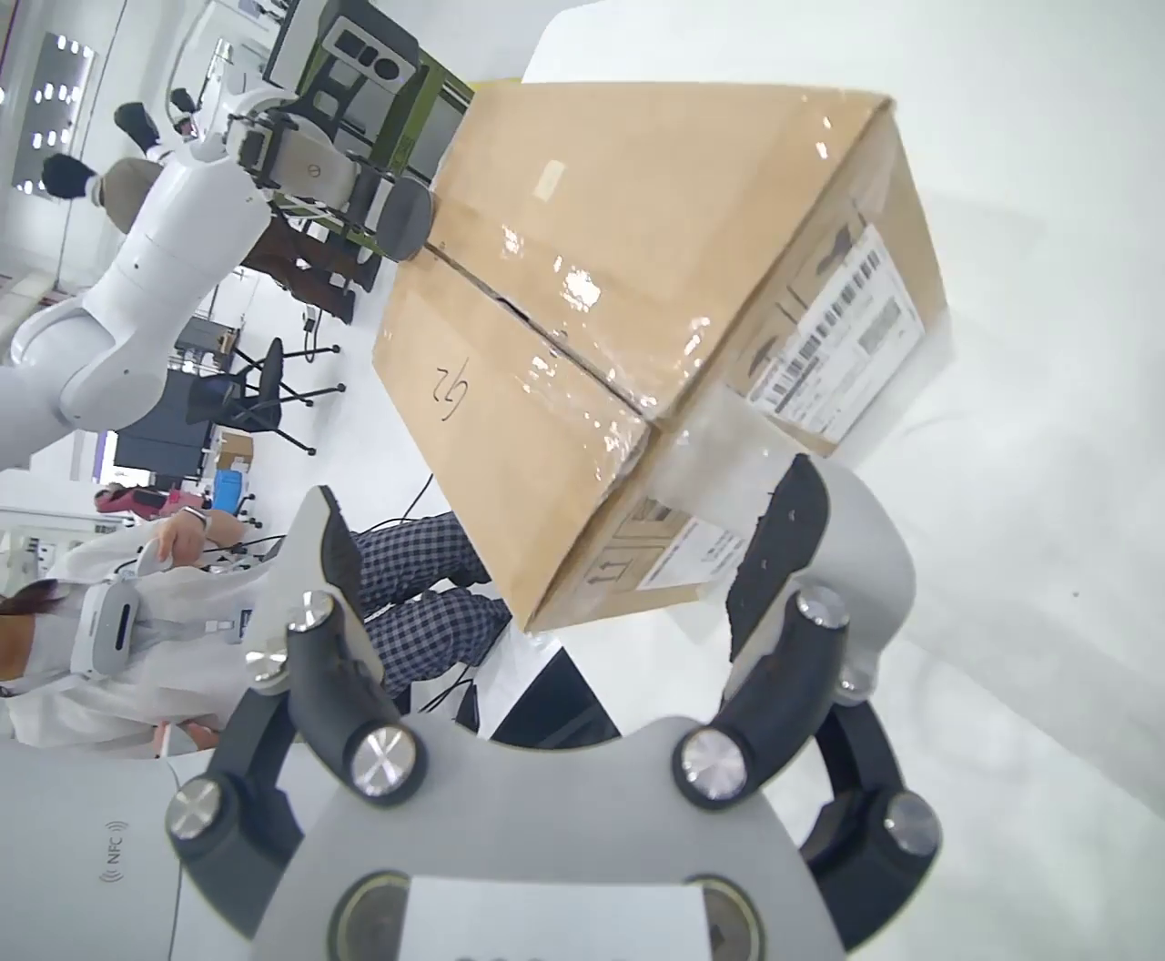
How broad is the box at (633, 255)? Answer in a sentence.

I'd estimate 36.8 cm.

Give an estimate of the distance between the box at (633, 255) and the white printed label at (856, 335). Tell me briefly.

About 10.8 cm apart.

